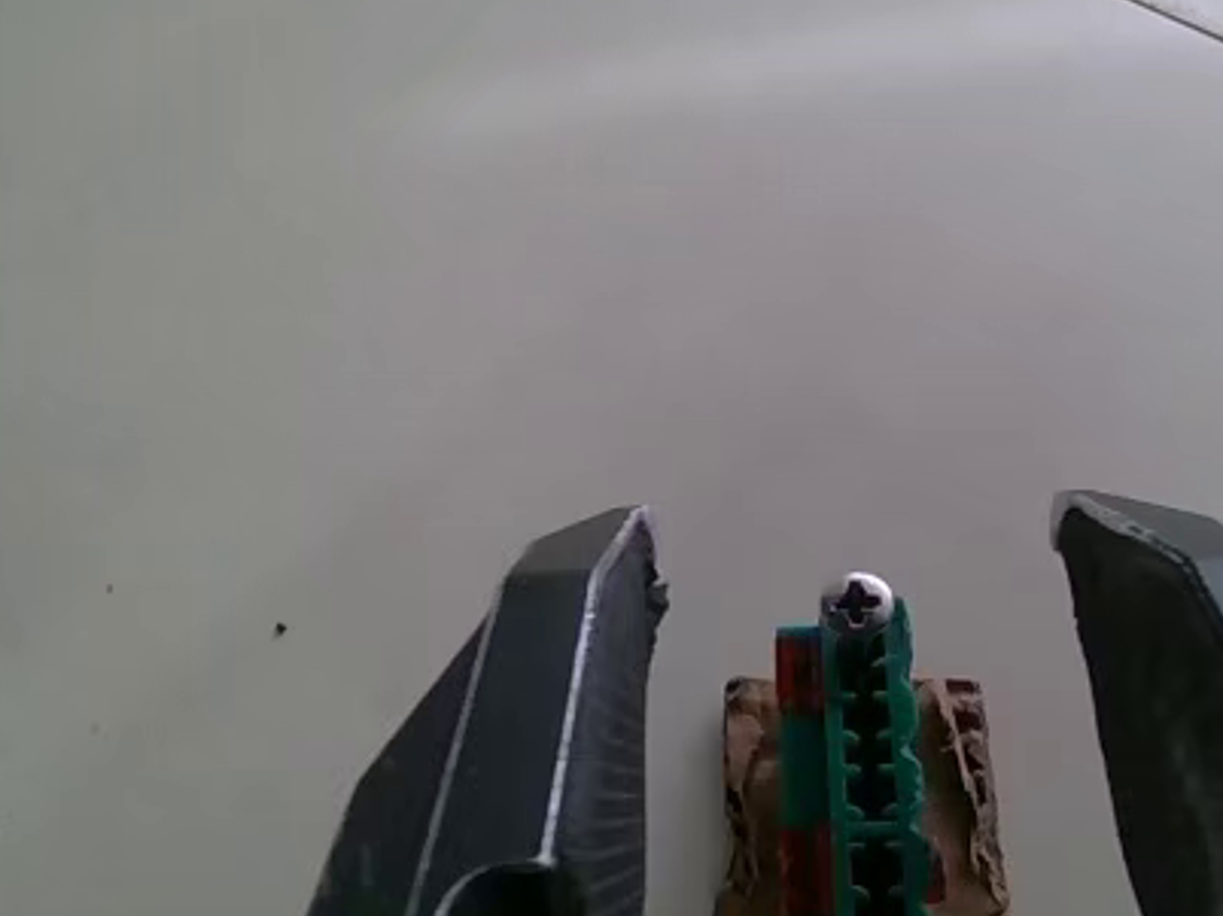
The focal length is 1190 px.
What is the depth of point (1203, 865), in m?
0.071
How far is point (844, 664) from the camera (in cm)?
11.4
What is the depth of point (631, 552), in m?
0.095
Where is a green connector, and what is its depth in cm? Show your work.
Location: (859, 859)
Edges: (784, 855), (929, 846)
Apparent size = √((929 - 784)² + (855 - 846)²) = 145 px
True size ≈ 1.3 cm
Distance = focal length × true size / apparent size = 1190 × 1.3 / 145 = 10.7 cm
